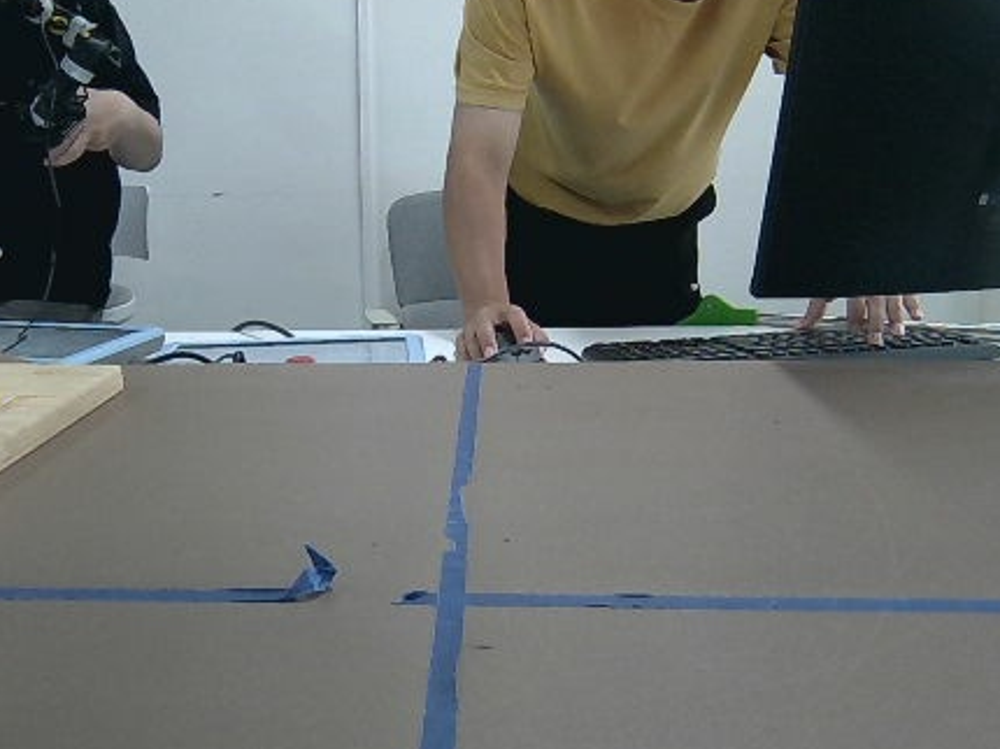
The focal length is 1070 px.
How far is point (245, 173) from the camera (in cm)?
260.3
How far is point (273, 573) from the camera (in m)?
0.417
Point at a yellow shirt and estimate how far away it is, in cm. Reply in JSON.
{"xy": [626, 77], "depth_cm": 145.6}
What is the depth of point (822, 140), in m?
0.767
